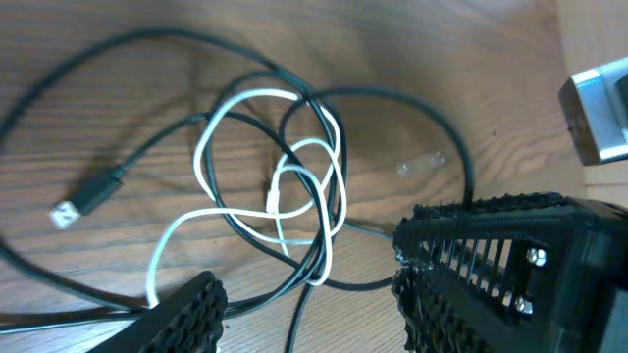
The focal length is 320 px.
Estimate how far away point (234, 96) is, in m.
0.242
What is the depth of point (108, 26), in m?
0.201
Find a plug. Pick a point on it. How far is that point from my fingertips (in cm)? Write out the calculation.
Where the fingertips would meet: pixel (313, 289), depth ≈ 9.5 cm
Plug: pixel (88, 197), depth ≈ 18.5 cm
Ahead = object depth − fingertip depth = 18.5 − 9.5 = 9.0 cm
Right of the fingertips ≈ -13.2 cm
Down from the fingertips ≈ -2.2 cm
Distance = √(ahead² + right² + down²) = √(9.0² + (-13.2)² + (-2.2)²) = 16.1 cm
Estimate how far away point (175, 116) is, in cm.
22.0
